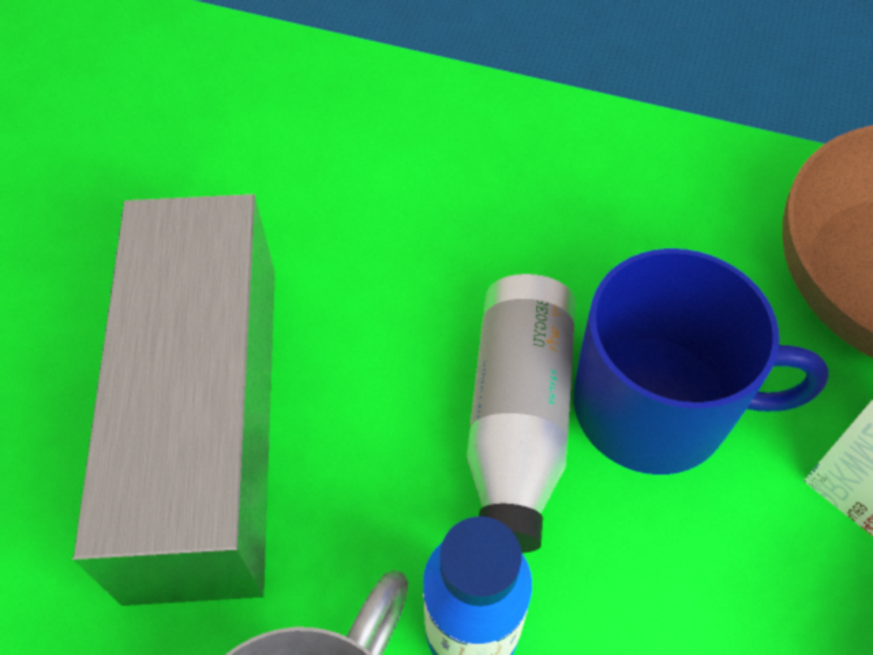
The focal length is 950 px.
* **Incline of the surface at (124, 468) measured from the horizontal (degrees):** 0
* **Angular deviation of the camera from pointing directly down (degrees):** 31
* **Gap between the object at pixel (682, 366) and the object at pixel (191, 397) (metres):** 0.157
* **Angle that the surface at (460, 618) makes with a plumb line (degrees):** 22
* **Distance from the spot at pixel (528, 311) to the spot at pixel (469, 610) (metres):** 0.167
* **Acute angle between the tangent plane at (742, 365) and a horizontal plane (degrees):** 89
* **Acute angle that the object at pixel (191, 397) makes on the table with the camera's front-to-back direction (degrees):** 3
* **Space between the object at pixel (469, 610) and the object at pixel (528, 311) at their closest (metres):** 0.013
